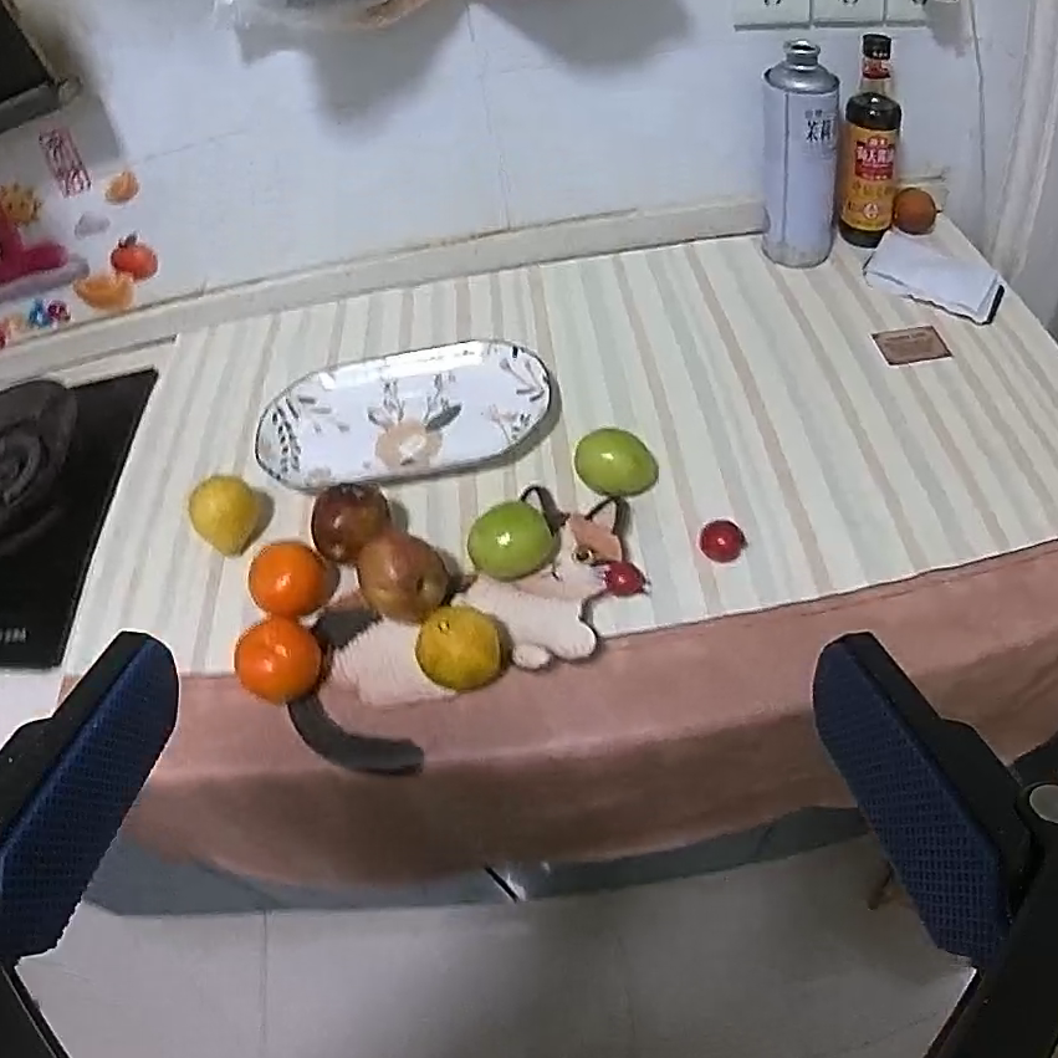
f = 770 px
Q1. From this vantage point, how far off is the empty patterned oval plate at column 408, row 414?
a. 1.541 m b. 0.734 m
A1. b. 0.734 m

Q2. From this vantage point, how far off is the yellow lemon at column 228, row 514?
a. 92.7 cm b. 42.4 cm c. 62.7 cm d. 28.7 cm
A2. c. 62.7 cm

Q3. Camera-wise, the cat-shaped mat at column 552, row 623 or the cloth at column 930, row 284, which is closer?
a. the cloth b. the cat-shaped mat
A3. b. the cat-shaped mat

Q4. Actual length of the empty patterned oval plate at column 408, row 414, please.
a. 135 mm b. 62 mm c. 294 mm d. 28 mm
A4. c. 294 mm

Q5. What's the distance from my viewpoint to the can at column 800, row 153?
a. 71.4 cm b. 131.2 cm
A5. a. 71.4 cm

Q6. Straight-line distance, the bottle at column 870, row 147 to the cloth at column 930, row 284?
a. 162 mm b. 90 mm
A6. a. 162 mm

